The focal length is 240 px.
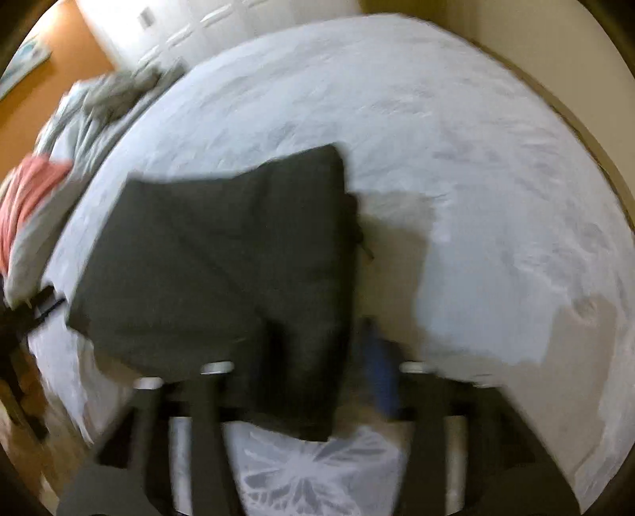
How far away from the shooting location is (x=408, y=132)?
22.3 cm

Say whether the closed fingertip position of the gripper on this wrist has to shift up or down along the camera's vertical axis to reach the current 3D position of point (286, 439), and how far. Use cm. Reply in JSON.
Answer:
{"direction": "down", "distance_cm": 7.6}

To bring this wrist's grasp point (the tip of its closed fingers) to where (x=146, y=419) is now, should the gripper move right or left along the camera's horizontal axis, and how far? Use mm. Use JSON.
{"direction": "left", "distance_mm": 53}

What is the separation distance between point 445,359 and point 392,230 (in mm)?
97

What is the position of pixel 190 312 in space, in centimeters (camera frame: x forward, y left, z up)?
(14.8, 8.7, -3.7)

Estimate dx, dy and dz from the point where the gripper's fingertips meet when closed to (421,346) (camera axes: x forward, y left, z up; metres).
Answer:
(0.000, -0.061, -0.016)

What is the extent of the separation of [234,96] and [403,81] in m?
0.342

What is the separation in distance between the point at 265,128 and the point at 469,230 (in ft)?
0.905

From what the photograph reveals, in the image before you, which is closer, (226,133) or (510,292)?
(510,292)

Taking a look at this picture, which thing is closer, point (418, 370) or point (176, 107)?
point (418, 370)

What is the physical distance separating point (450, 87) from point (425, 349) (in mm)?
367

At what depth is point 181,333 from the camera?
0.464ft

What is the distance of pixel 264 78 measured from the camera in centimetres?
42.3

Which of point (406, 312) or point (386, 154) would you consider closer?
point (406, 312)

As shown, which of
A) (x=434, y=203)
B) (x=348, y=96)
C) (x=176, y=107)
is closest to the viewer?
(x=434, y=203)

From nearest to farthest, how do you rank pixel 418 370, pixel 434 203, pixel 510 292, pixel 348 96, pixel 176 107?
pixel 418 370
pixel 510 292
pixel 434 203
pixel 348 96
pixel 176 107

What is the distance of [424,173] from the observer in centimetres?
19.2

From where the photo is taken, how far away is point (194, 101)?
50.5 cm

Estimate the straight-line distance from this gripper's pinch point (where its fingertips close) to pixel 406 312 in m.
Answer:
0.055

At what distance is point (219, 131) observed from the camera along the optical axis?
1.093 ft

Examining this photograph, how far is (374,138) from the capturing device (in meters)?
0.228

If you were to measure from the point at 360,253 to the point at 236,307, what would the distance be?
0.090m

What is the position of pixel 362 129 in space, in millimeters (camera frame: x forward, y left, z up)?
(241, -50, 143)

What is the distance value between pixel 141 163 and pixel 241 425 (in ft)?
1.743

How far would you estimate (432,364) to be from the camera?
0.402ft

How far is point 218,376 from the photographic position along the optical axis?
0.073 metres

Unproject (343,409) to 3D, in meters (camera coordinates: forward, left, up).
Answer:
(0.123, -0.015, -0.089)
